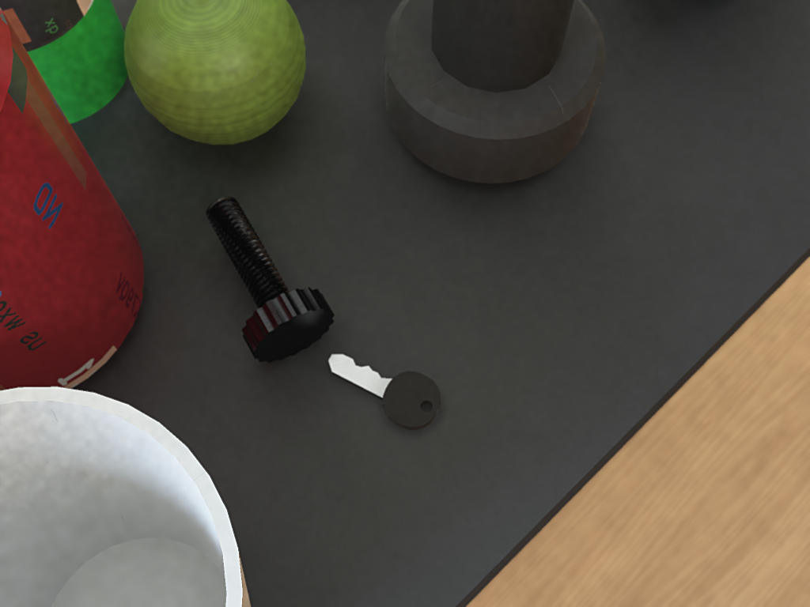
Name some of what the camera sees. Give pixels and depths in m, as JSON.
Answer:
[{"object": "key", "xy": [393, 392], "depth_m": 0.272}]

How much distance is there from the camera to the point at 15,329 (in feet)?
0.749

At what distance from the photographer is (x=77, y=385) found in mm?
277

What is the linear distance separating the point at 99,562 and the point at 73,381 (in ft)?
0.187

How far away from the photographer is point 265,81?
0.913ft

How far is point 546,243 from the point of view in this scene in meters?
0.299

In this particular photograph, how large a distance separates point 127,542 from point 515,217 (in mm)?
168

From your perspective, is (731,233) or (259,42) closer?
(259,42)

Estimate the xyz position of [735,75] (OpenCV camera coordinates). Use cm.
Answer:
(12.9, -8.9, 33.0)

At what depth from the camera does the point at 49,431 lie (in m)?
0.187

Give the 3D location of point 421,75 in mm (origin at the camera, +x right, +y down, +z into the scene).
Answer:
(5, -77, 286)

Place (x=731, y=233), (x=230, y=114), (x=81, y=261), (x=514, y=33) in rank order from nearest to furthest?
(x=81, y=261)
(x=514, y=33)
(x=230, y=114)
(x=731, y=233)

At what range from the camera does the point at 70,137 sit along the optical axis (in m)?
0.226

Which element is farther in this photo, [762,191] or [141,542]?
[762,191]

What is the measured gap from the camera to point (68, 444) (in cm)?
19.3

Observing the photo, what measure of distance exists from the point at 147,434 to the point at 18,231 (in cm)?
6.9

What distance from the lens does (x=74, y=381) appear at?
26.8 cm

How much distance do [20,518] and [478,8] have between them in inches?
7.46
